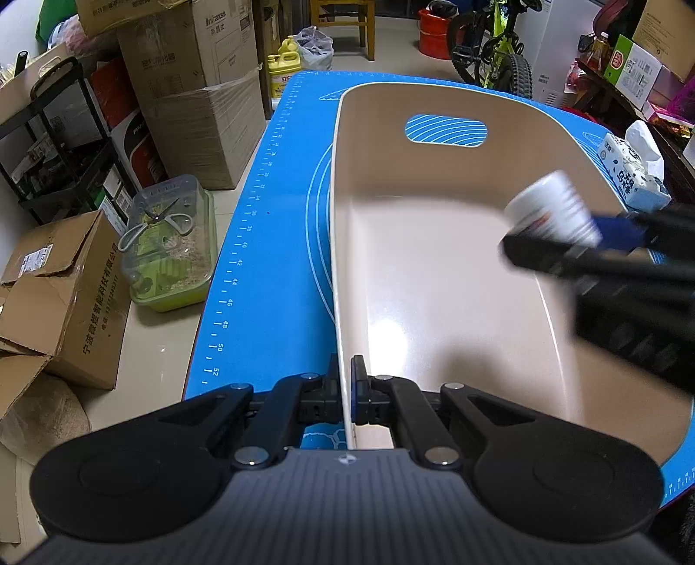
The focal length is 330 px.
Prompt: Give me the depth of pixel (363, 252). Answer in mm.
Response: about 283mm

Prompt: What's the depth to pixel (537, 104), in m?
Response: about 0.497m

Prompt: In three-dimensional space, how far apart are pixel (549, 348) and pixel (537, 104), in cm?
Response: about 53.2cm

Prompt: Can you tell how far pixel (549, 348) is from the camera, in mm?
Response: about 237mm

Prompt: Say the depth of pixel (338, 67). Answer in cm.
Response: about 155.0cm

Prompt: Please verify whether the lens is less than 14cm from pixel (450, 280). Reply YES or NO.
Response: NO

